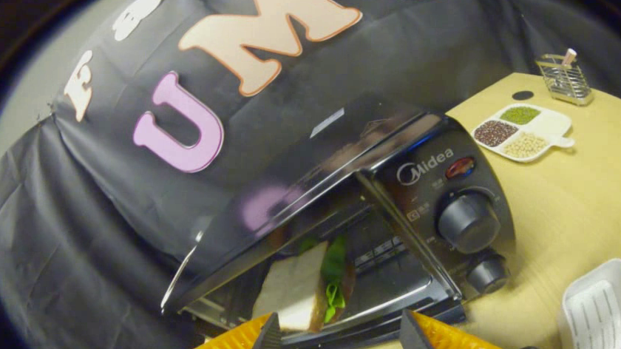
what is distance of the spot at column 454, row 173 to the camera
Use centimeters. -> 9.3
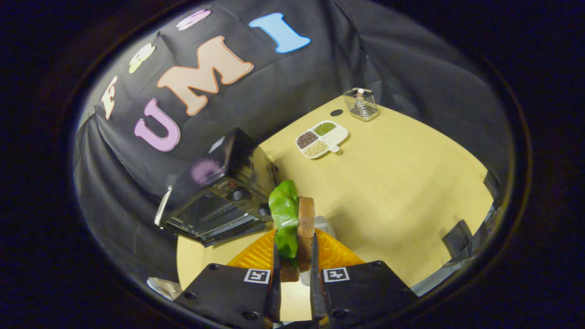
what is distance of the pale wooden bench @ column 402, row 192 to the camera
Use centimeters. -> 24.5
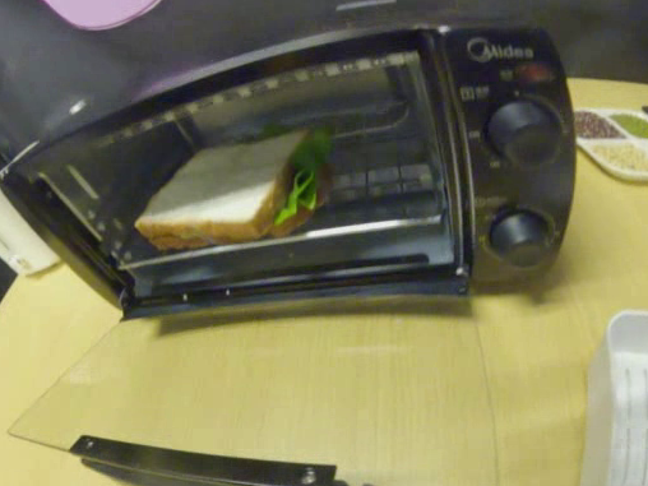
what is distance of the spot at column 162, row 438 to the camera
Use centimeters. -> 25.1
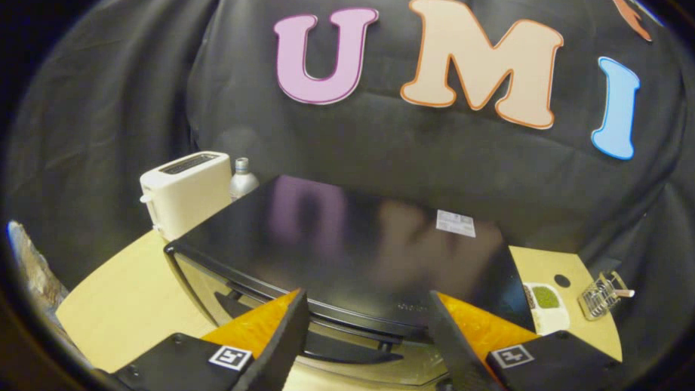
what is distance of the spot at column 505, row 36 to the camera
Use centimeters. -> 33.1
